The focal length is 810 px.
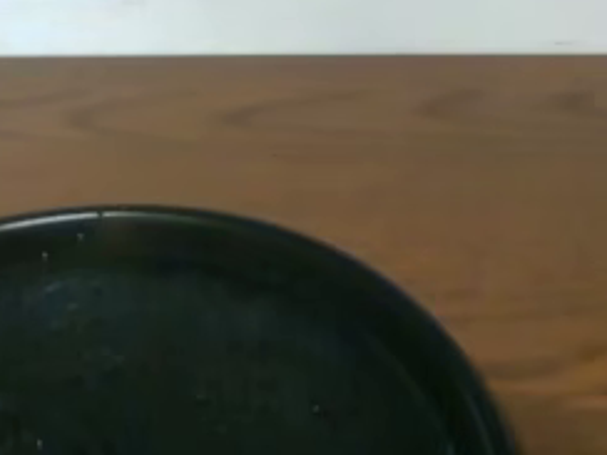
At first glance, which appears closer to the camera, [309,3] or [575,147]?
[575,147]

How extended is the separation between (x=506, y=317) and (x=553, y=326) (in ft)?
0.068

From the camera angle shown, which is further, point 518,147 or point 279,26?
point 279,26

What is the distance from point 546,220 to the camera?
417mm

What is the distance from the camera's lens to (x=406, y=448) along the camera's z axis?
0.298 metres

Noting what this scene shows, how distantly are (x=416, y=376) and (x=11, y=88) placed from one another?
41.0 cm

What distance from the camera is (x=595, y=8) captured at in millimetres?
567

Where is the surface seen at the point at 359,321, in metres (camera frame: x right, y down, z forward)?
(0.025, 0.041, 0.351)

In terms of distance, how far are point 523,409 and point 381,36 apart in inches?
14.24

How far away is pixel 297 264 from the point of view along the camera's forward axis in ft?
1.234

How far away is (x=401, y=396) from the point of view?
1.047ft

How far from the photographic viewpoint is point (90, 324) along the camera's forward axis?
0.368 metres

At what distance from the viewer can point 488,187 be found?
447 mm

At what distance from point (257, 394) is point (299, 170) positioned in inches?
7.15

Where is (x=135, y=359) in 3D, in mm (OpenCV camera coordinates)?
(-70, 56, 348)

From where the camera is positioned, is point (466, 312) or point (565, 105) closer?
point (466, 312)

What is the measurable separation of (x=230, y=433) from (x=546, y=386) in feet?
0.416

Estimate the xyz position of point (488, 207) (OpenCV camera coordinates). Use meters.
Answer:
(0.101, -0.011, 0.430)

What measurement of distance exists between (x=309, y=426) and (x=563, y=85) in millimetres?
341

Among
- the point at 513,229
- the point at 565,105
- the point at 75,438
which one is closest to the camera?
the point at 75,438

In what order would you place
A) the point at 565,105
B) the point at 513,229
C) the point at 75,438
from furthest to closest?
the point at 565,105 > the point at 513,229 > the point at 75,438

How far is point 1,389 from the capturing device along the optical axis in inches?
13.43

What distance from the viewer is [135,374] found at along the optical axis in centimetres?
34.1
